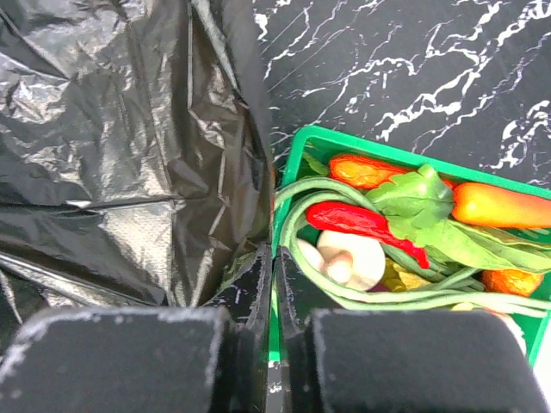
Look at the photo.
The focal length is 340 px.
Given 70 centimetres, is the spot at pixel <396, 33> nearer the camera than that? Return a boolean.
True
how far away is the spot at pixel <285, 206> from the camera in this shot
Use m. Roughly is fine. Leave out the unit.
0.33
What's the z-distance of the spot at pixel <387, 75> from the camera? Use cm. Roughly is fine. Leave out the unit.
39
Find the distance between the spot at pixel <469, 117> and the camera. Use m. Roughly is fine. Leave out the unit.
0.42
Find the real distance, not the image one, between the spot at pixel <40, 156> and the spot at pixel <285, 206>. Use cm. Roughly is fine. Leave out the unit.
23
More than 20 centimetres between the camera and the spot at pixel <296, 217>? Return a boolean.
True
